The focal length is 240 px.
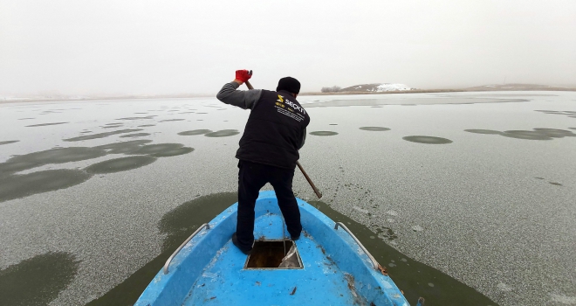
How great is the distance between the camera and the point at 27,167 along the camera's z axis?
4.81 metres

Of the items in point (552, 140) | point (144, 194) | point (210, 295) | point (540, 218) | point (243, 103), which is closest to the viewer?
point (210, 295)

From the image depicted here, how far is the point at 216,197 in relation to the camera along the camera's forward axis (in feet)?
11.3

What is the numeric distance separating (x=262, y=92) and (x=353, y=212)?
182 cm

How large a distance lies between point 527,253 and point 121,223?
404cm

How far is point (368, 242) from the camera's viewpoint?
7.68 feet

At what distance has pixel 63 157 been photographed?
543cm

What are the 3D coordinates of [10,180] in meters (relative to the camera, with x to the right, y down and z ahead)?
(-4.73, 0.47, 4.14)

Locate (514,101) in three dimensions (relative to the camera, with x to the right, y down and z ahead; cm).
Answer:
(1853, -418, 1983)

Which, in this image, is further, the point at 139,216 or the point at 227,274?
the point at 139,216

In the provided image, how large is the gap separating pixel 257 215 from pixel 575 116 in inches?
576

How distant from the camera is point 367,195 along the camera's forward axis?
3.32 m

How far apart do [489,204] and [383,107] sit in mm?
15397

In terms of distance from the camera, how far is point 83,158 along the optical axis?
17.5 feet

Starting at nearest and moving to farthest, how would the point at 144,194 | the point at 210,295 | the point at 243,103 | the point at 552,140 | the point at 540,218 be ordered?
the point at 210,295 < the point at 243,103 < the point at 540,218 < the point at 144,194 < the point at 552,140

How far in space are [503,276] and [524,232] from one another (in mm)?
881

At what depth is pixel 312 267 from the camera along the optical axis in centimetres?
193

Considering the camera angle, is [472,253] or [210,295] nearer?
[210,295]

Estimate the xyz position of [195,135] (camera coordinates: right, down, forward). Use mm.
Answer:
(-3016, -581, 7863)

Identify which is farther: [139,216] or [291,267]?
[139,216]

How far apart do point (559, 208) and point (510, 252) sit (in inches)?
55.3

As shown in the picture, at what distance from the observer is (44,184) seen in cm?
394

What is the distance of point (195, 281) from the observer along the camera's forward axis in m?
1.77
